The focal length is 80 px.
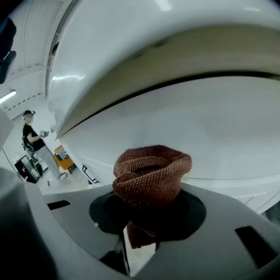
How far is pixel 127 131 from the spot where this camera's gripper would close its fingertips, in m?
0.066

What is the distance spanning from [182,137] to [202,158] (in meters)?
0.026

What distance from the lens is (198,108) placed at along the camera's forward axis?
43 mm

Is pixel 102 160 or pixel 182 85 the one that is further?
pixel 102 160

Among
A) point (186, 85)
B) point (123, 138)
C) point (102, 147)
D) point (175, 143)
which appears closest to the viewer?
point (186, 85)

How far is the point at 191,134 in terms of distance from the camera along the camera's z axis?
0.054 meters

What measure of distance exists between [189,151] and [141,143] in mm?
46

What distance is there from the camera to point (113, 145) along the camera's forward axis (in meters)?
0.112

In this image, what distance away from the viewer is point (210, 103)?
3.7 cm

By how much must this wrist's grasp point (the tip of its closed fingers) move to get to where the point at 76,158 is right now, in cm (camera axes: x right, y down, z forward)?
(-33.1, 4.3, 26.5)

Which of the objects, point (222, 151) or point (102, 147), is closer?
point (222, 151)

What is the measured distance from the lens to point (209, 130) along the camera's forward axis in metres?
0.046

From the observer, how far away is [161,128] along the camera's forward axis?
64 millimetres

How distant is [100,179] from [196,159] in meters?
0.357

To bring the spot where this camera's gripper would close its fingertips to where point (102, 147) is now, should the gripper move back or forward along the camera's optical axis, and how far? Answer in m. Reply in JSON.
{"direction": "forward", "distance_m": 0.027}

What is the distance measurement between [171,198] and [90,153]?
0.197 m

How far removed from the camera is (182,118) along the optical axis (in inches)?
2.04

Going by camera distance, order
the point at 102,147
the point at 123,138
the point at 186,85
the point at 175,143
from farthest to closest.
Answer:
the point at 102,147, the point at 123,138, the point at 175,143, the point at 186,85

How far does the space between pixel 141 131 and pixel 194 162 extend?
0.184 ft

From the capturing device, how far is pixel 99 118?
0.097 meters

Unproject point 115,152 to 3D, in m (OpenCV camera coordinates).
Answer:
(-0.037, 0.018, 0.121)

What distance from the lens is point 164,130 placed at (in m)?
0.064

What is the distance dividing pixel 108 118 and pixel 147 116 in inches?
1.94

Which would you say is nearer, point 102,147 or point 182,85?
point 182,85

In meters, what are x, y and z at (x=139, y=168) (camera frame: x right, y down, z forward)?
(0.000, 0.025, 0.071)

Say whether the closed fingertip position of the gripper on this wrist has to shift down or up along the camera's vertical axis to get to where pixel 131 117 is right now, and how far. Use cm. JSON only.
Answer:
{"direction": "up", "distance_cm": 7.1}

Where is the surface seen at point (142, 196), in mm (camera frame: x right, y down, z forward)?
(1, 43, 57)
